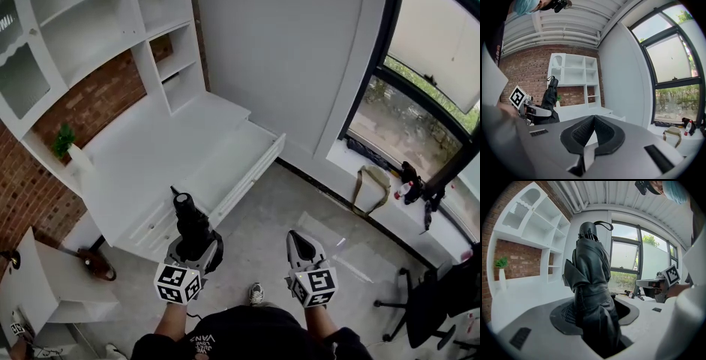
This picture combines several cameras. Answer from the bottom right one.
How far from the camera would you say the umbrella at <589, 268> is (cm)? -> approx. 7 centimetres
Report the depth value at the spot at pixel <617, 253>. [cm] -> approx. 144 centimetres
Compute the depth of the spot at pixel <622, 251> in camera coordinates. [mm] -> approx. 1414 millimetres
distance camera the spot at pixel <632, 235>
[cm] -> approx. 129 centimetres
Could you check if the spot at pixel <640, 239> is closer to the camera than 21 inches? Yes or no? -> no
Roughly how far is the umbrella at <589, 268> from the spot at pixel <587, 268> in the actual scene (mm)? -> approx. 3 millimetres
